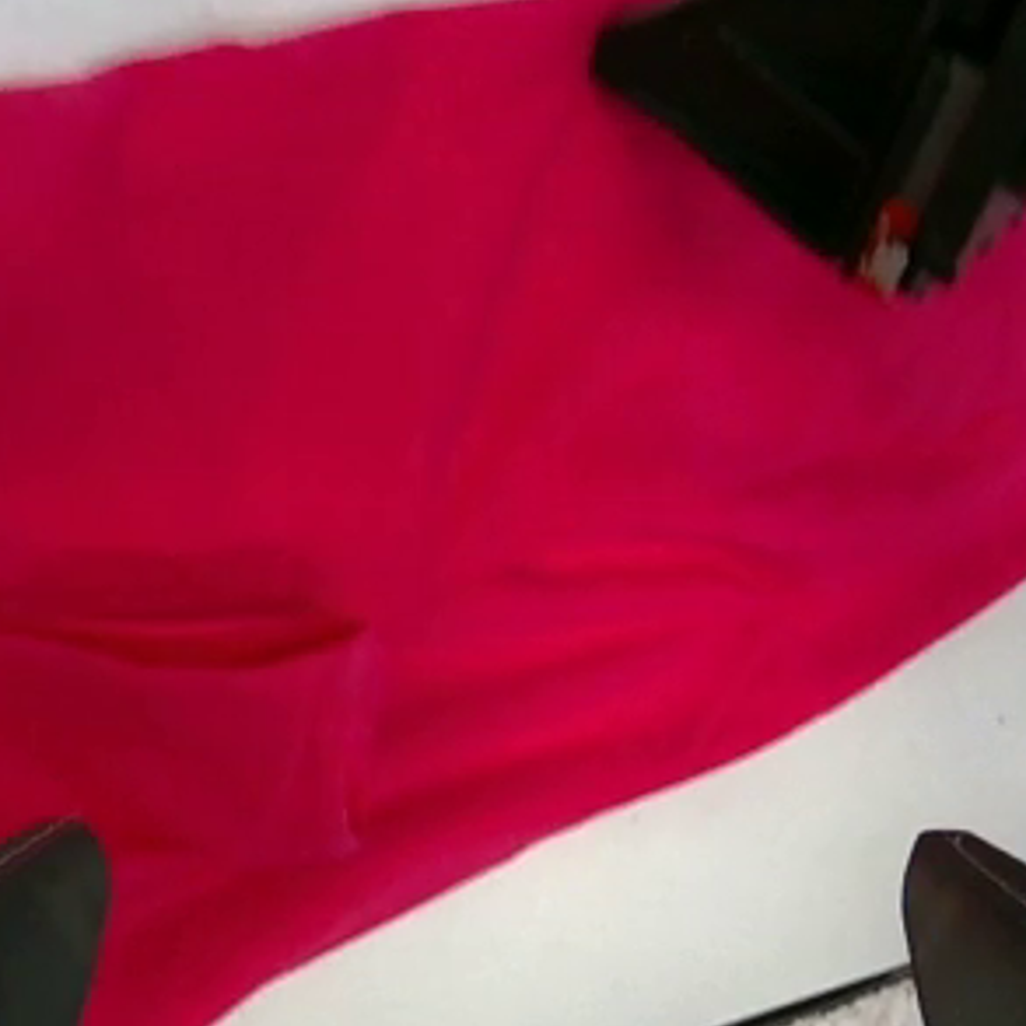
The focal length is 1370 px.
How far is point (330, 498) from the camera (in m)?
0.292
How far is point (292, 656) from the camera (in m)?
0.297
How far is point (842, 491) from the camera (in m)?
0.406
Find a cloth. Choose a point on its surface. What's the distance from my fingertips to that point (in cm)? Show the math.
Where the fingertips would meet: pixel (502, 847), depth ≈ 14.9 cm
Cloth: pixel (313, 467), depth ≈ 28.7 cm
Forward = object depth - fingertip depth = 28.7 - 14.9 = 13.8 cm
Right of the fingertips ≈ -4.5 cm
Down from the fingertips ≈ -6.4 cm
Total distance = √(forward² + right² + down²) = √(13.8² + (-4.5)² + (-6.4)²) = 15.9 cm
